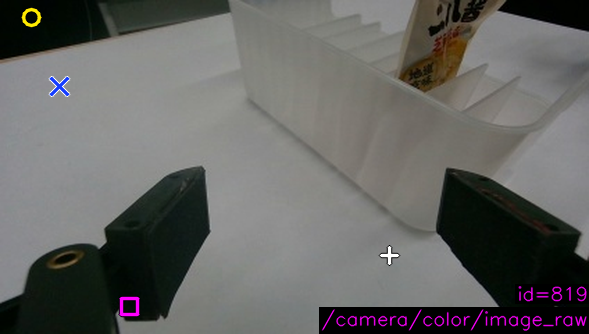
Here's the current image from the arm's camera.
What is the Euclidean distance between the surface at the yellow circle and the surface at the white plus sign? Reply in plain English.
Around 168.7cm.
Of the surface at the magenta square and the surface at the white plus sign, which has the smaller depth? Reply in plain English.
The surface at the magenta square is in front.
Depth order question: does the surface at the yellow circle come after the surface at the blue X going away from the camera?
yes
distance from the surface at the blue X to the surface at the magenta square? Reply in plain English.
~32.4cm
